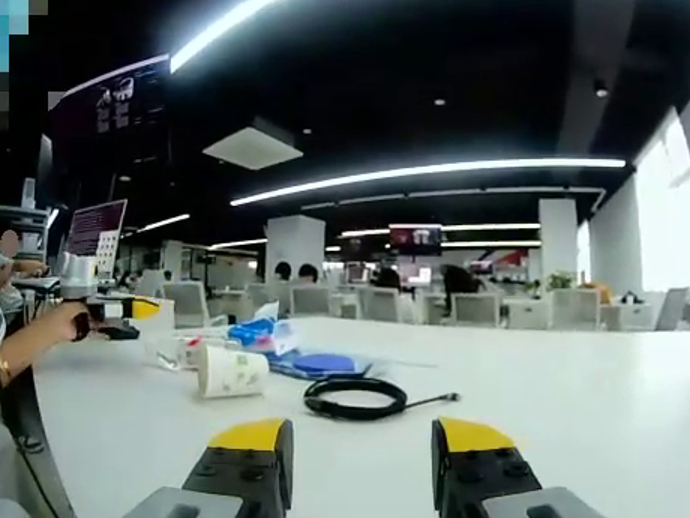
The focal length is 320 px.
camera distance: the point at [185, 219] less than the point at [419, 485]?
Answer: No.
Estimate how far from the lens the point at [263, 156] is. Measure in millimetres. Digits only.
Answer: 3931
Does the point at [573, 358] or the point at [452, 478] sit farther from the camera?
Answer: point at [573, 358]
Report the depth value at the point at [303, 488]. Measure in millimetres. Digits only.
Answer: 192
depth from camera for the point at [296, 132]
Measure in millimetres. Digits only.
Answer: 3840
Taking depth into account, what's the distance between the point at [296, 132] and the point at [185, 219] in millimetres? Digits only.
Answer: 2712
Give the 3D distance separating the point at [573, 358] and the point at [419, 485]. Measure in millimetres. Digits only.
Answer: 581
